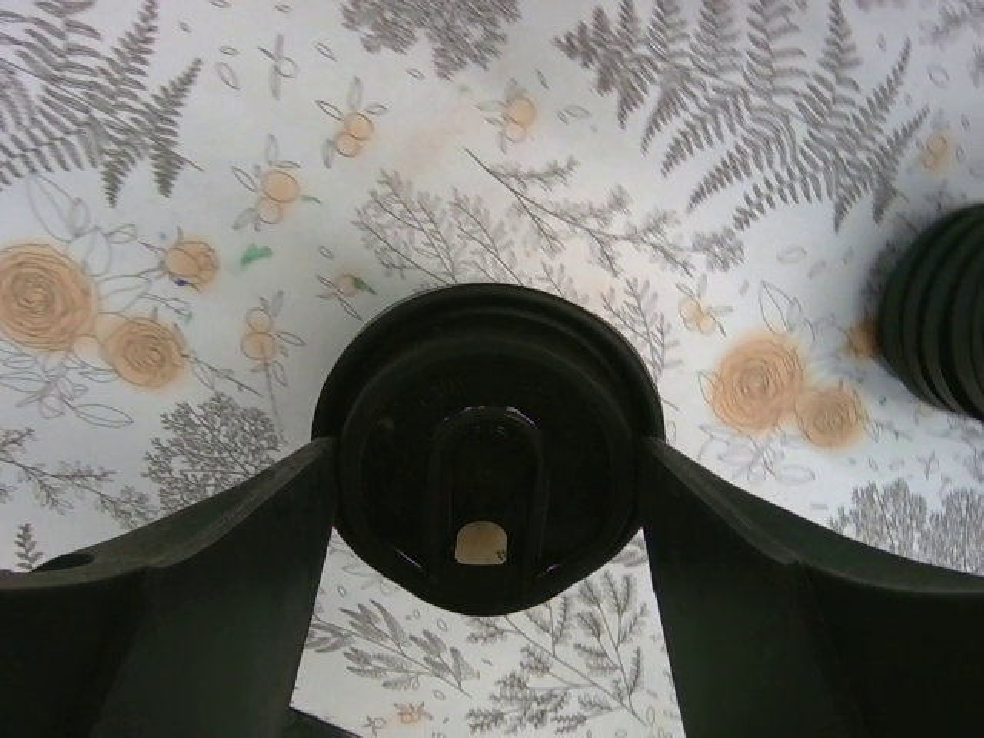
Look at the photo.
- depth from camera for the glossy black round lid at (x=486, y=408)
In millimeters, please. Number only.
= 138
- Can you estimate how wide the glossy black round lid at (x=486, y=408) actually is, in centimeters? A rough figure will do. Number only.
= 8
